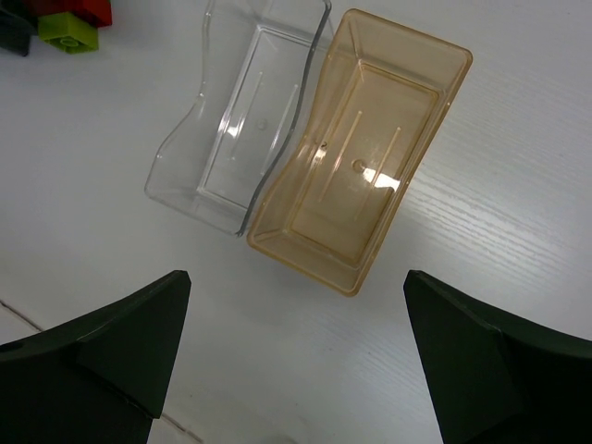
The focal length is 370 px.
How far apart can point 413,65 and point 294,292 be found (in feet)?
0.625

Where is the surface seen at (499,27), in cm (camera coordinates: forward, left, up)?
(25.3, -13.9, 14.0)

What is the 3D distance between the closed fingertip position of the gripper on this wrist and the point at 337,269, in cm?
11.8

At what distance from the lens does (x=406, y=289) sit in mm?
149

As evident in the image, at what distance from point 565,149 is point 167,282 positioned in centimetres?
26.9

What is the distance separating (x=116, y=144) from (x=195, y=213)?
0.330 feet

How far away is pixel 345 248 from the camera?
287mm

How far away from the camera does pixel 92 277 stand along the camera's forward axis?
34.2 centimetres

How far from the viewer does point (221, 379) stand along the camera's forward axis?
1.041ft

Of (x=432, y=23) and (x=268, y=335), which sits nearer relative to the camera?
(x=432, y=23)

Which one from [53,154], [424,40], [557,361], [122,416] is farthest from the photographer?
[53,154]

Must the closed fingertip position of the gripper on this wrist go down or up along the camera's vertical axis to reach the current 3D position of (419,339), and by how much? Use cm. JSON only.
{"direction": "down", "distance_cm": 2.0}

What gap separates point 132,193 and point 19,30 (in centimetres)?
17.2

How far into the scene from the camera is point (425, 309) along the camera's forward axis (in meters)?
0.127

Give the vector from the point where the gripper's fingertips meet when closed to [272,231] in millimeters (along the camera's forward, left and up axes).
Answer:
(124, 20, 18)

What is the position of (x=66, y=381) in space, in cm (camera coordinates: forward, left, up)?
(7.1, 4.7, -3.1)

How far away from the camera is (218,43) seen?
0.990ft

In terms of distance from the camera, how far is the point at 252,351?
310 mm

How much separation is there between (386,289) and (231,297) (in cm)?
12.9

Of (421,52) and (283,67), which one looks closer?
(421,52)

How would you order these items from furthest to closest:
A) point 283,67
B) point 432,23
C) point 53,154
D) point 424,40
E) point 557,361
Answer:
point 53,154 → point 283,67 → point 432,23 → point 424,40 → point 557,361

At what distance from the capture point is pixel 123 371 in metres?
0.094

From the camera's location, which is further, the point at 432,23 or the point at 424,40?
the point at 432,23

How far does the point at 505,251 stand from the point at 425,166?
8.4 centimetres

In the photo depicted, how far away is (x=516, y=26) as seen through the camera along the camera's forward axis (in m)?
0.251

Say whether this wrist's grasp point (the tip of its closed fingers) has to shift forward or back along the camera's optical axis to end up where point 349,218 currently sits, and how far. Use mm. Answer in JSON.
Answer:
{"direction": "forward", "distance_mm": 136}

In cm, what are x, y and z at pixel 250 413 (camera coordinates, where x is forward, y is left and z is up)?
(31.3, 4.6, -16.2)
